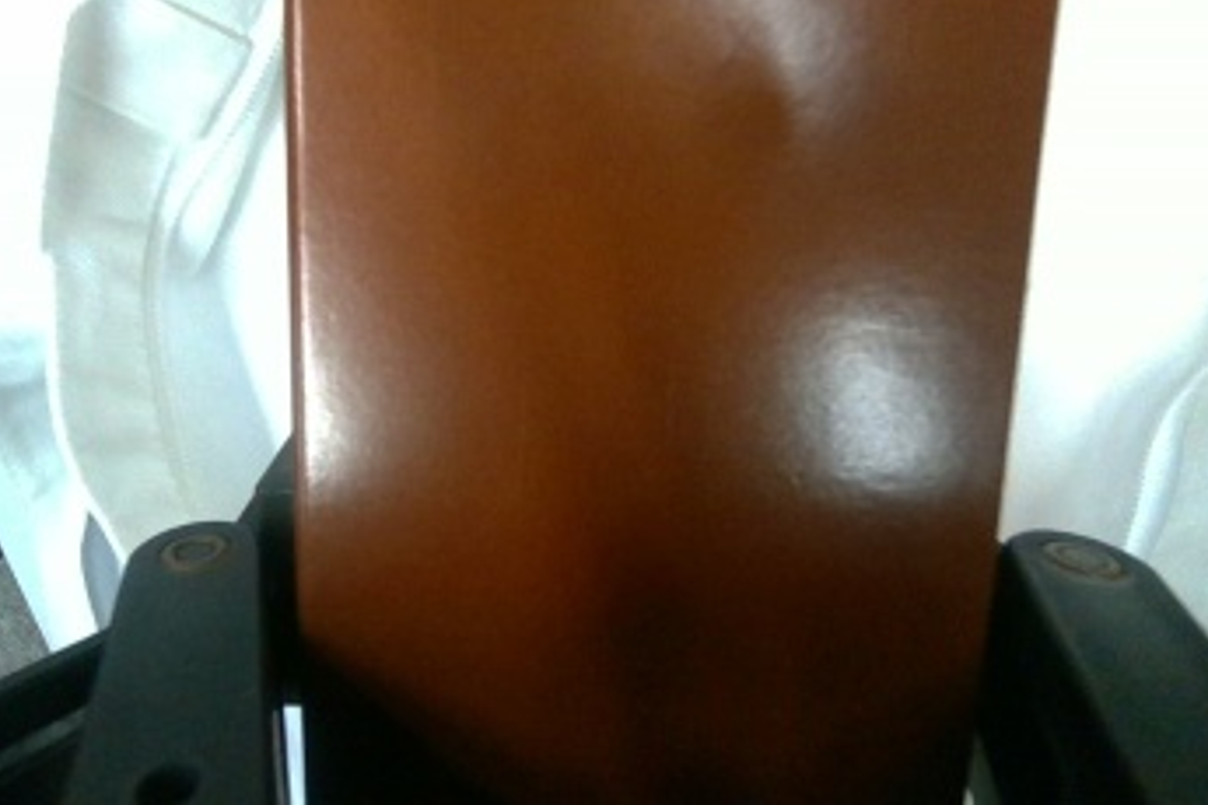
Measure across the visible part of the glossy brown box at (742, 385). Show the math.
Real span ~ 6.2 cm
Edge pixels: (295, 385), (1010, 385)
Span in the image = 1010 - 295 = 715 px
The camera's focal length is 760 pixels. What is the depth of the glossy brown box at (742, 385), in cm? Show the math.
Depth = focal length * real span / span in the image = 760 * 6.2 / 715 = 6.6 cm
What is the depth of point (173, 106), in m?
0.150
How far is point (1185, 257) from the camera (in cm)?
16.6
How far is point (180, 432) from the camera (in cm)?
17.6
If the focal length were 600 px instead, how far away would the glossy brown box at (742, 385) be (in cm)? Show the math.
Depth = focal length * real span / span in the image = 600 * 6.2 / 715 = 5.2 cm
